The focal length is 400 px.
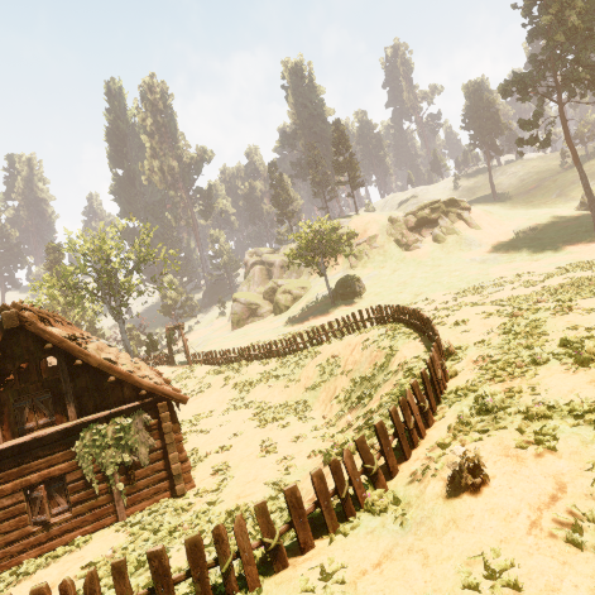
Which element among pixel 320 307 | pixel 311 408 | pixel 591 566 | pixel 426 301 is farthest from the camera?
pixel 320 307

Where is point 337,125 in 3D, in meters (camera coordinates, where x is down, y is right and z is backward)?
(-29.21, 6.99, -65.33)

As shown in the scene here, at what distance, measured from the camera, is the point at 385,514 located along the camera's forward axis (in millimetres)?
8233

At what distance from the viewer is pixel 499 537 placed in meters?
6.48

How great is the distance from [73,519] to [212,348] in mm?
32139

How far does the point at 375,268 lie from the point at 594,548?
164 ft

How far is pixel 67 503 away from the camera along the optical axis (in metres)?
14.7

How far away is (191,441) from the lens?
71.6 feet

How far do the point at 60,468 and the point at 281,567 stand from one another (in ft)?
33.0

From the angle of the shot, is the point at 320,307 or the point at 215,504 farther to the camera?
the point at 320,307

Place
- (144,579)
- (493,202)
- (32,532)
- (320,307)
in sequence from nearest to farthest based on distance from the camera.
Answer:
(144,579)
(32,532)
(320,307)
(493,202)

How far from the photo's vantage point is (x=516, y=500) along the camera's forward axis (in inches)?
275

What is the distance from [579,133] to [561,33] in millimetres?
45883

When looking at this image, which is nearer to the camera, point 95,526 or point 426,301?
point 95,526

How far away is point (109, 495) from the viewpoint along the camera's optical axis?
1500 centimetres

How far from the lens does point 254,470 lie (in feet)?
52.7

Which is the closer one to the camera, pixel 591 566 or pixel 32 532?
pixel 591 566

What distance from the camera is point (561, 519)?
6347 millimetres

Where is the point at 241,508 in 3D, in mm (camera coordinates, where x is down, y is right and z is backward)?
(6485, -1656, -13501)

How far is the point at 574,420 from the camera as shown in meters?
8.06

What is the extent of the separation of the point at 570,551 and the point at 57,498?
14.8 m

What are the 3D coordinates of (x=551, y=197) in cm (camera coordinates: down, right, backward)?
(-1707, 4323, -6434)

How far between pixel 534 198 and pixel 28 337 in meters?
76.5
